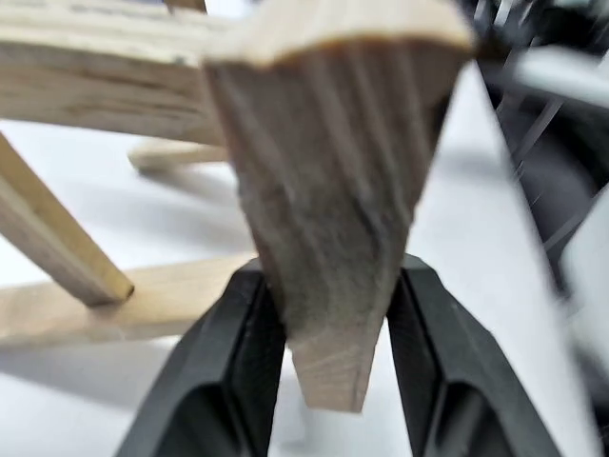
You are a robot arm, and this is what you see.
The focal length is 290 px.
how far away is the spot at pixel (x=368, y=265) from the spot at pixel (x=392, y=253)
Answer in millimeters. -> Approximately 5 millimeters.
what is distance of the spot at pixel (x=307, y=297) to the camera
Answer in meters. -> It's about 0.070 meters away.
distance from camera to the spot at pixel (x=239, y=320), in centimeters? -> Estimated at 6.0 centimeters.
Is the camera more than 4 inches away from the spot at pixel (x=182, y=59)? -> No
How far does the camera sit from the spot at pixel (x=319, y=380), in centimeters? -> About 10.2 centimeters.
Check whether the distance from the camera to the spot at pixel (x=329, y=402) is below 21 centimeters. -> Yes
